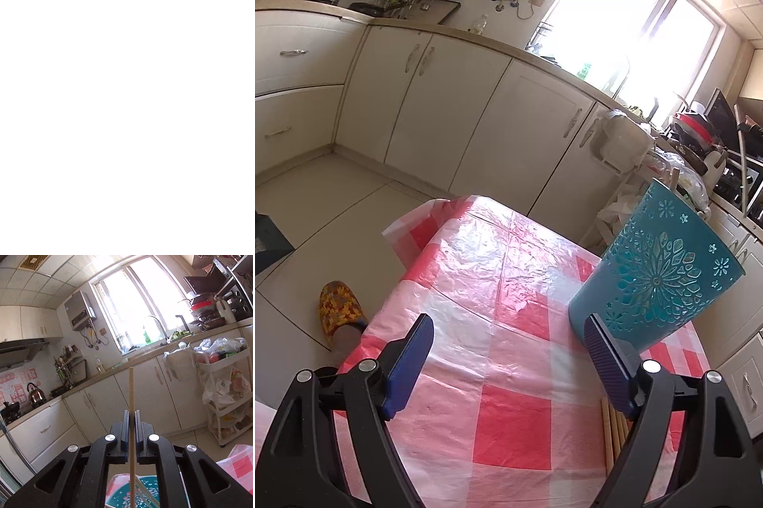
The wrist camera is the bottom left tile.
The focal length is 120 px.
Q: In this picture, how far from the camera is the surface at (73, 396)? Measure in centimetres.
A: 119.8
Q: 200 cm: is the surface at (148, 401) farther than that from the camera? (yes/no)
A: No
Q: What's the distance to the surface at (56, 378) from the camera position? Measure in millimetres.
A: 1728
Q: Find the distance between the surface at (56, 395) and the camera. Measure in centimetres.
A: 142.5
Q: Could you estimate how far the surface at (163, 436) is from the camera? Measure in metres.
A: 0.986
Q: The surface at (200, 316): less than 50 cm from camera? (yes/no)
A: No
